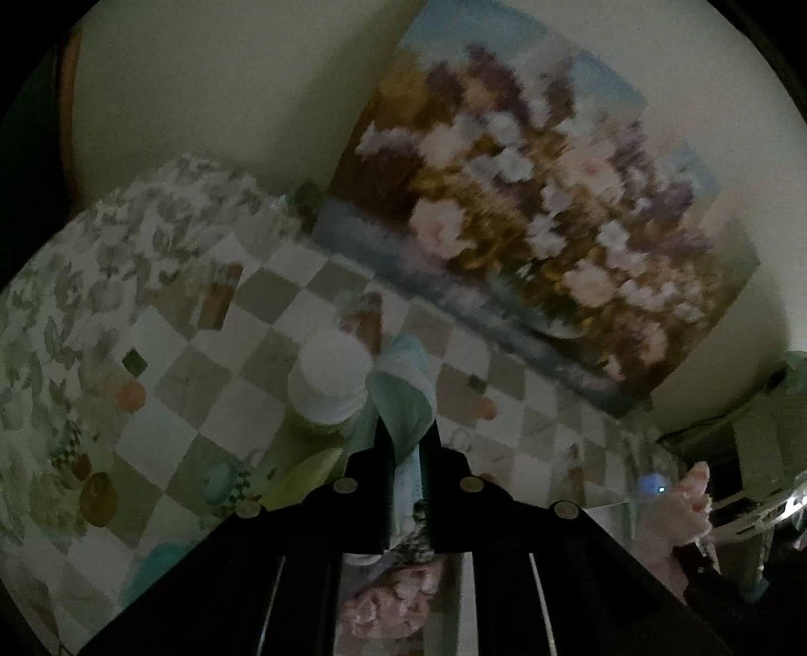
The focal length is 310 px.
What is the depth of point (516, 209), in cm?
31.5
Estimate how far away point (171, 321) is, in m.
0.248
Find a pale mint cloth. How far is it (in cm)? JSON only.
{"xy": [403, 398], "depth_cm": 10.6}
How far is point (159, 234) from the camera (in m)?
0.303
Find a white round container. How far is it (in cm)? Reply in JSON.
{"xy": [331, 379], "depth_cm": 19.2}
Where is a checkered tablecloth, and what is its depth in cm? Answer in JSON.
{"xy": [201, 364], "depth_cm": 25.2}
